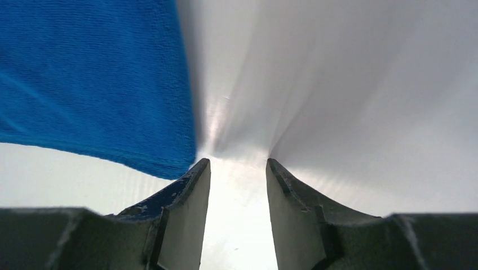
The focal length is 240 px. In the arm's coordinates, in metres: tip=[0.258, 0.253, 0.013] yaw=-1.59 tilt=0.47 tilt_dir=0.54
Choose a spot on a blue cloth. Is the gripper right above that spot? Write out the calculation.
Blue cloth: pixel (95, 94)
Spot straight below the gripper: (240, 158)
Error right in the image: about -0.091 m
Error up in the image: about 0.036 m
Image right, in the arm's axes = (cos(yaw), sin(yaw)) = (cos(-1.59), sin(-1.59)) = (-0.019, -1.000)
Image up, in the arm's axes = (-sin(yaw), cos(yaw)) = (1.000, -0.019)
Move = error right * image right + error up * image up = -0.091 * (-0.019, -1.000) + 0.036 * (1.000, -0.019) = (0.038, 0.090) m
Goal = tip + move = (0.258, 0.253) + (0.038, 0.090) = (0.296, 0.343) m
Length of the move = sqrt(0.038^2 + 0.090^2) = 0.098 m
Lined up (within 0.02 m)? 0.098 >= 0.02, so no
